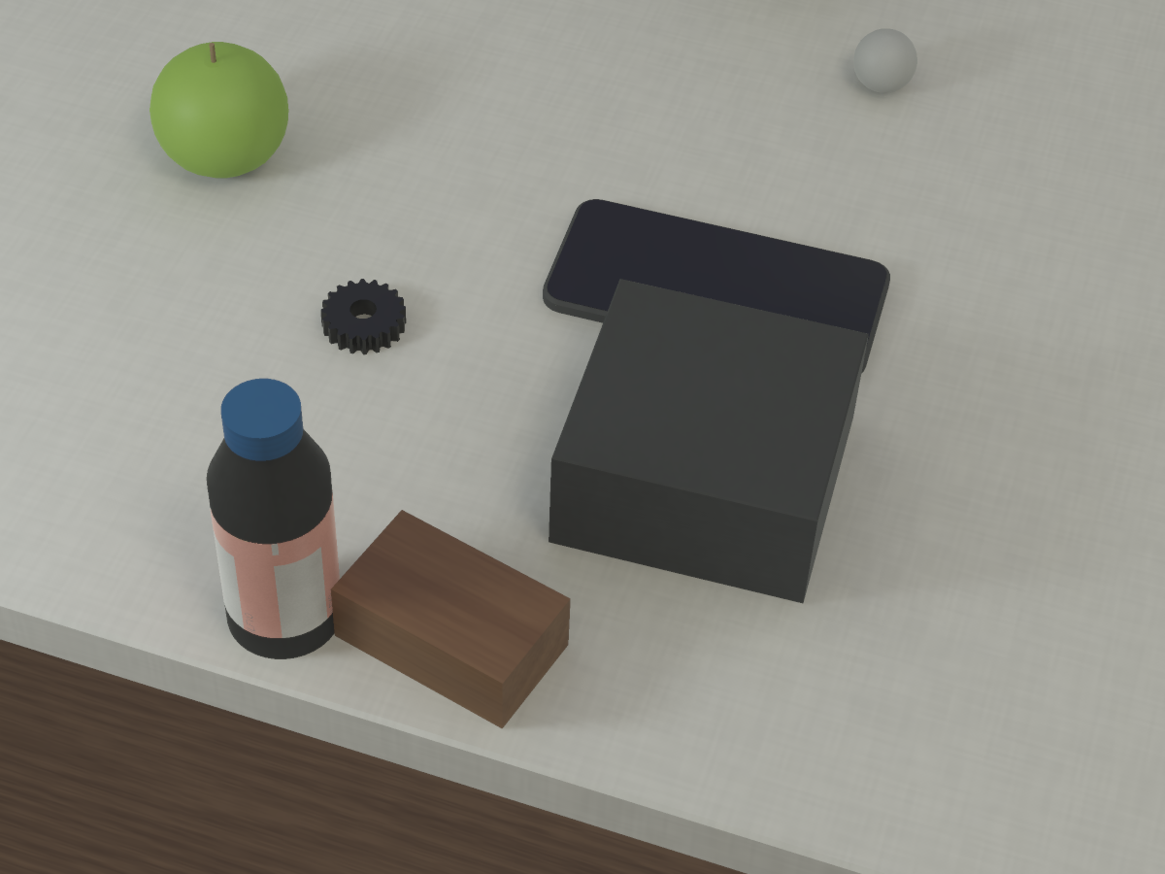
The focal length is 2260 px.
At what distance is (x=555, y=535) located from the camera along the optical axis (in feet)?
3.178

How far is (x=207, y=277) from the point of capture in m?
1.072

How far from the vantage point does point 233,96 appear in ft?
3.519

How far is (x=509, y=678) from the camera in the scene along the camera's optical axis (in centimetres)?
89.1

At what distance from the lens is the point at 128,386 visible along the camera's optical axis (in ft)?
3.363

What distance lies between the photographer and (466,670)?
89.6 centimetres

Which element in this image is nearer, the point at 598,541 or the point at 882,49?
the point at 598,541

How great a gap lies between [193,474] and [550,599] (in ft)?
0.601

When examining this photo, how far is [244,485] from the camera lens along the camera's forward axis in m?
0.856

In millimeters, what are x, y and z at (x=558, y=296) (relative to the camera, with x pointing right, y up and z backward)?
(-11, 66, -1059)

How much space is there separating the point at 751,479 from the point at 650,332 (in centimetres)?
9.1

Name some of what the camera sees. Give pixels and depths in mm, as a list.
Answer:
- gear (368, 328): 1040 mm
- block (451, 618): 907 mm

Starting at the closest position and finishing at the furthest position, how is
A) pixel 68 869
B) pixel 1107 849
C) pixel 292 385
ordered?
1. pixel 1107 849
2. pixel 292 385
3. pixel 68 869

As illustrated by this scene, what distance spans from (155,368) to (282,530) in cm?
19.6

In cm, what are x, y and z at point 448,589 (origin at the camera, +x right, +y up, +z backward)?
(-5.4, -6.2, -91.6)

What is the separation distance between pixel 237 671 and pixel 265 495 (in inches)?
4.05

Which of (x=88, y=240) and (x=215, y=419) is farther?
(x=88, y=240)

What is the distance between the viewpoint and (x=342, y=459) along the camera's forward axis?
1.001 meters
